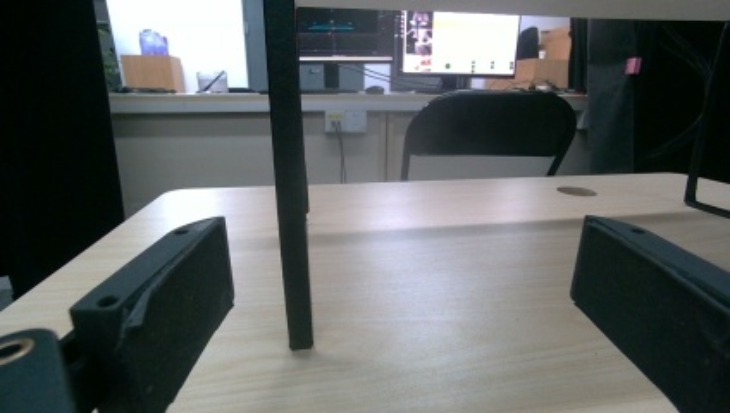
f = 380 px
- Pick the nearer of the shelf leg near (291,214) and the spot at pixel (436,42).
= shelf leg near (291,214)
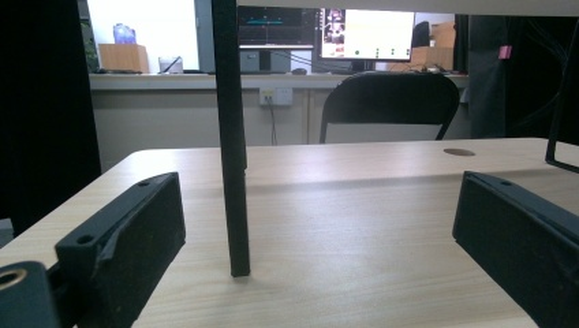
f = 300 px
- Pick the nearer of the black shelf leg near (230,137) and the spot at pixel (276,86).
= black shelf leg near (230,137)
